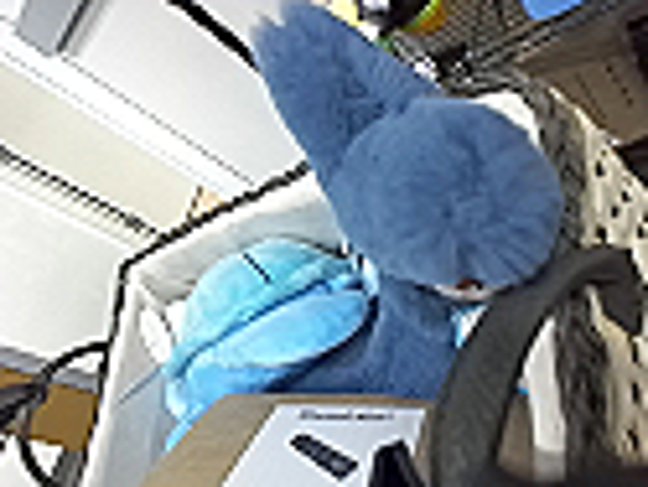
The spot at pixel (127, 422) lies at roughly 12.9 inches from the camera.
The spot at pixel (28, 406) appears at a camera distance of 13.6 inches.
From the viewpoint of this photo, the spot at pixel (137, 380) is 13.8 inches away.
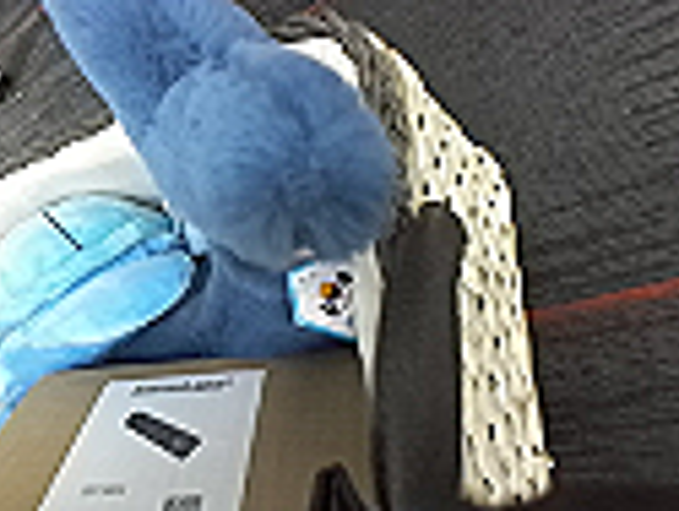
The spot at pixel (676, 312) lies at roughly 11.9 inches from the camera.
The spot at pixel (589, 209) appears at a camera distance of 13.0 inches.
From the viewpoint of this photo, the spot at pixel (524, 89) is 14.1 inches away.
